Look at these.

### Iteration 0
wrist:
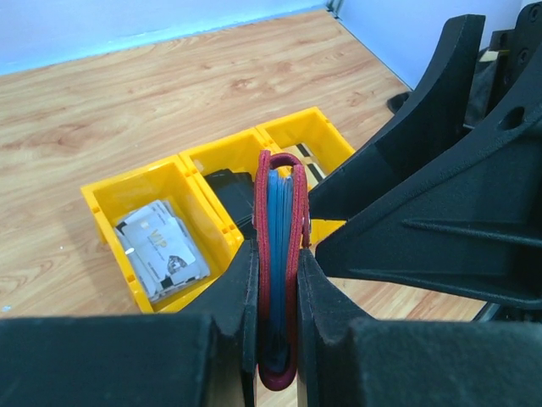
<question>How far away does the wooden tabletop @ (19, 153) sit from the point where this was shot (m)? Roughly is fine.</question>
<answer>0.50 meters</answer>
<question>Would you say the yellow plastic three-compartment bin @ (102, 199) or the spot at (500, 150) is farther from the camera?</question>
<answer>the yellow plastic three-compartment bin @ (102, 199)</answer>
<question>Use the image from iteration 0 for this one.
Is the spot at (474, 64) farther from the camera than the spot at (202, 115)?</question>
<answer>nope</answer>
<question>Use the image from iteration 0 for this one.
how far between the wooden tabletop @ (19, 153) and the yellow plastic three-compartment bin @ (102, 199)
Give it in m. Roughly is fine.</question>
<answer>0.17 meters</answer>

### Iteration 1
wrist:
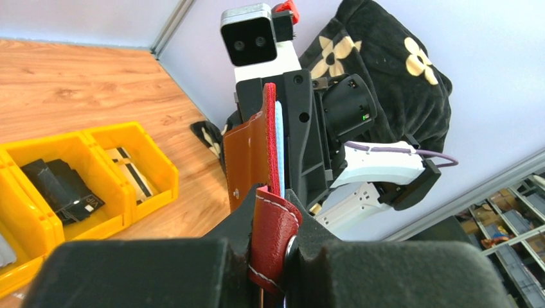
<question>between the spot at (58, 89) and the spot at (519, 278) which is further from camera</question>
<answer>the spot at (519, 278)</answer>
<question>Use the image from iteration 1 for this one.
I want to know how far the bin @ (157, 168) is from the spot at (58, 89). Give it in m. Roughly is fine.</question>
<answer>0.27 meters</answer>
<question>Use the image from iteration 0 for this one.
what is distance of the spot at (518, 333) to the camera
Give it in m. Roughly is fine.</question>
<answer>0.03 meters</answer>
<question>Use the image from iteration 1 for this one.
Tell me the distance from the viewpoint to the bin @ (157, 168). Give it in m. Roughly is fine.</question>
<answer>0.58 meters</answer>
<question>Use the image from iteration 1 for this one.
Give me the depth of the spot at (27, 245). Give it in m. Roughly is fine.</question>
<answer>0.37 meters</answer>
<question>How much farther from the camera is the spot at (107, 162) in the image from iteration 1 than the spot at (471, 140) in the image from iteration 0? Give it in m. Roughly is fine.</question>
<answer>0.35 meters</answer>
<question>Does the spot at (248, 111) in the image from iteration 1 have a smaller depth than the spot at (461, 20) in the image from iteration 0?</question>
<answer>nope</answer>
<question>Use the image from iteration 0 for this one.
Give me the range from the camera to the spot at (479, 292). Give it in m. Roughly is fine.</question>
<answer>0.13 meters</answer>
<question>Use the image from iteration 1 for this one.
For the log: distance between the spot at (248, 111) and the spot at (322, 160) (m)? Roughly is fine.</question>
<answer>0.07 meters</answer>
